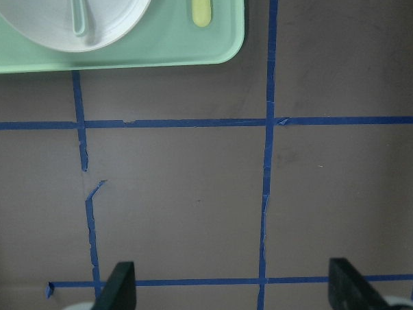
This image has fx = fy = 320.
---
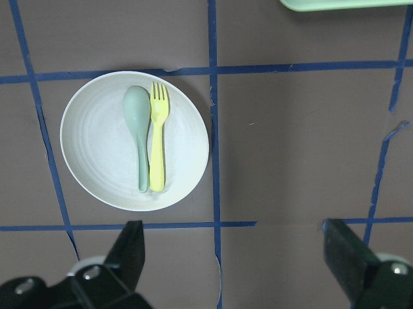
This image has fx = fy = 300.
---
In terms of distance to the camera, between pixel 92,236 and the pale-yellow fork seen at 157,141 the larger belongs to pixel 92,236.
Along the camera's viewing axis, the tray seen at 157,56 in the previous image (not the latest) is 38.6cm out.
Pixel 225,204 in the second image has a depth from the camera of 46.2cm.
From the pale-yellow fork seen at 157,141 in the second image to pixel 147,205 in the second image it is 9.9cm.
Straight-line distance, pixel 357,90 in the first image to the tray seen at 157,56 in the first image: 25.5cm.
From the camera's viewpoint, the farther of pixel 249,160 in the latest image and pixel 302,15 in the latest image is pixel 249,160 in the latest image.
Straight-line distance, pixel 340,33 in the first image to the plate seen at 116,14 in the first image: 26.8cm.
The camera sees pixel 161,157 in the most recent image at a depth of 42.3cm.
